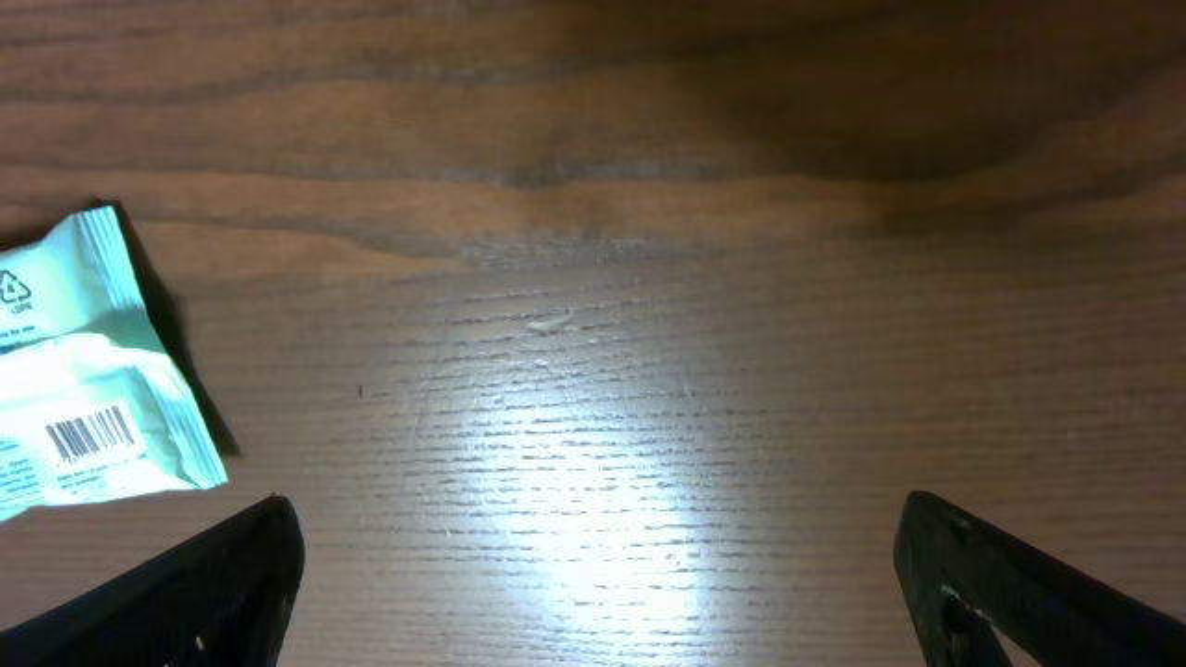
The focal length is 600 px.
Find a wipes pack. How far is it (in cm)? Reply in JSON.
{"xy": [104, 436], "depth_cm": 17.4}
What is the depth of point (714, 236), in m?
0.153
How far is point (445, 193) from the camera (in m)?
0.159
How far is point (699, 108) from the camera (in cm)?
14.5
